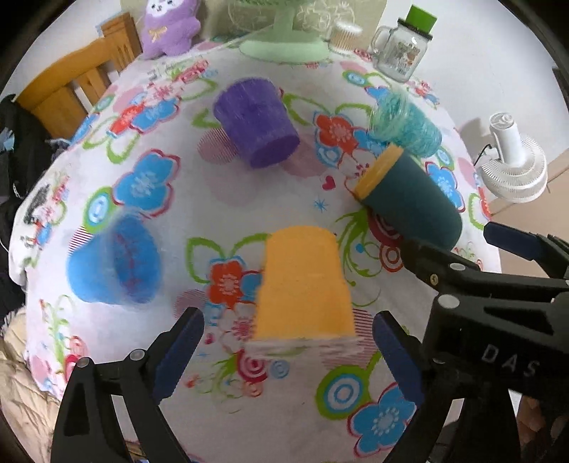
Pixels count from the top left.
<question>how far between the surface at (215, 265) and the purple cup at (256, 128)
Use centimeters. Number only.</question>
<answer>12.0</answer>
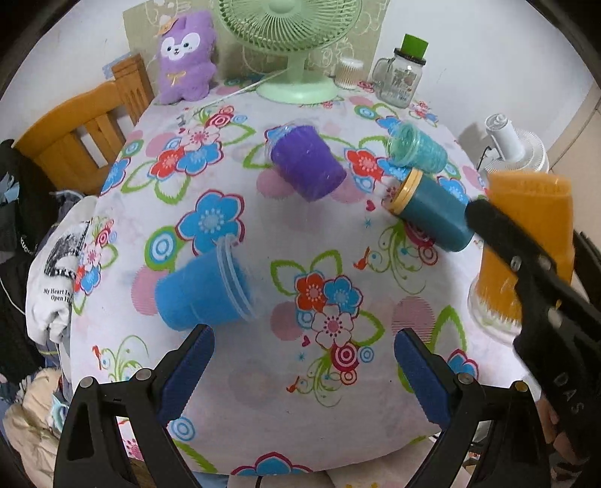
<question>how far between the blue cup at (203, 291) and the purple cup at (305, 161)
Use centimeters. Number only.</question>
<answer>16.8</answer>
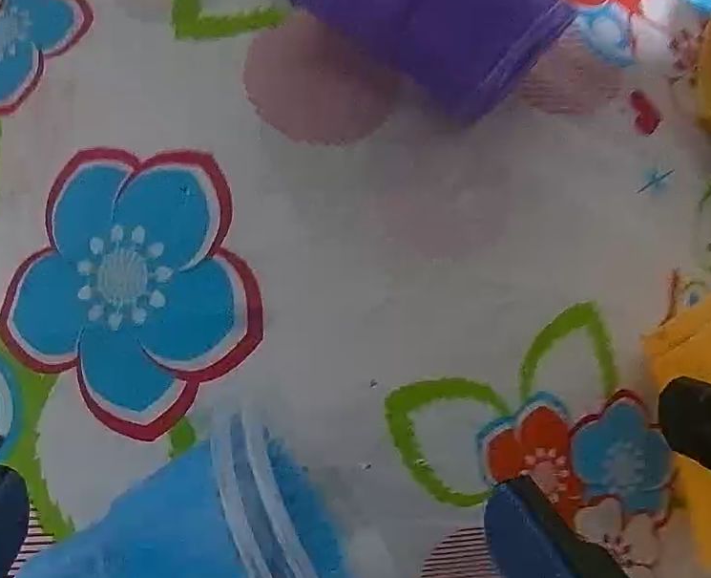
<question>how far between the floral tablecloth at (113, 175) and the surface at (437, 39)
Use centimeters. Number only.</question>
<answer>11.3</answer>
